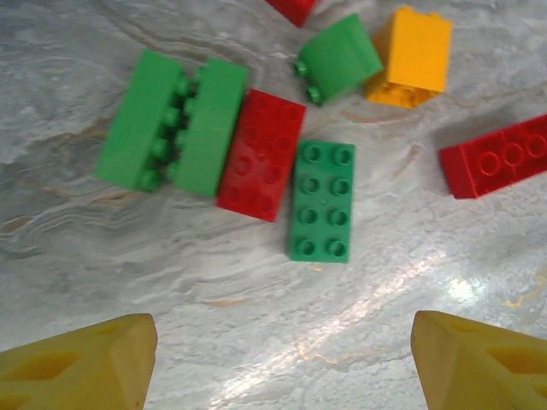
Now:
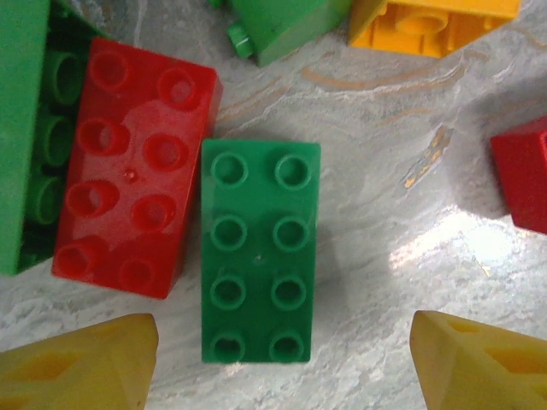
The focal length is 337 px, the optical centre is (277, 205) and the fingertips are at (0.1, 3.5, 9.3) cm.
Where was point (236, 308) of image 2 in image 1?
[313, 225]
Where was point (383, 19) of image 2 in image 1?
[384, 88]
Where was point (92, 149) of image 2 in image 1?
[247, 140]
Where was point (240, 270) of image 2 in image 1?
[316, 206]
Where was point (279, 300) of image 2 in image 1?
[336, 222]
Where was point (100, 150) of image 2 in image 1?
[250, 142]
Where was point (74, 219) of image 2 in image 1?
[232, 176]
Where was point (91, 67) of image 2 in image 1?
[253, 102]
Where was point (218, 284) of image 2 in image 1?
[305, 211]
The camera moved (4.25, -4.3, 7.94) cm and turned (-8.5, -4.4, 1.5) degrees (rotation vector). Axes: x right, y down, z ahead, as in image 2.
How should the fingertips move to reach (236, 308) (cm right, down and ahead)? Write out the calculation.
In image 1: (313, 225)
Lens distortion: small
Corrected for the turn = (313, 225) rotated by (8.5, 4.4, -1.5) degrees = (339, 174)
Disparity in y = 174 − 308 = -134 px
Pixels from centre = 174 − 205 = -31 px
Depth = (focal length × move down − pixels from centre × move ahead) / disparity = (337 × (-4.3) − (-31) × 7.94) / (-134) = (-1449.1 − (-246.14)) / (-134) = -1202.96 / (-134) = 9.0 cm
Right of the camera = (x − centre x) × depth / focal length = (236 − 277) × 9.0 / 337 = -1.1 cm
Down from the camera = (y − centre y) × depth / focal length = (308 − 205) × 9.0 / 337 = 2.8 cm
Offset = (right, down, depth) − fingertips = (-1.1, 2.8, 9.0) − (0.1, 3.5, 9.3) = (-1.2, -0.7, -0.3) cm
Is that point where the fingertips would close? yes
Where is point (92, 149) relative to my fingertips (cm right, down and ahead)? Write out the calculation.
In image 1: (247, 140)
Lens distortion: small
Corrected for the turn = (247, 140) rotated by (8.5, 4.4, -1.5) degrees = (270, 87)
Disparity in x = 270 − 92 = 178 px
Pixels from centre = 270 − 277 = -7 px
Depth = (focal length × move right − pixels from centre × move ahead) / disparity = (337 × 4.25 − (-7) × 7.94) / 178 = (1432.25 − (-55.58)) / 178 = 1487.83 / 178 = 8.4 cm
Right of the camera = (x − centre x) × depth / focal length = (92 − 277) × 8.4 / 337 = -4.6 cm
Down from the camera = (y − centre y) × depth / focal length = (149 − 205) × 8.4 / 337 = -1.4 cm
Offset = (right, down, depth) − fingertips = (-4.6, -1.4, 8.4) − (0.1, 3.5, 9.3) = (-4.7, -4.9, -0.9) cm
Is that point where the fingertips would close? no
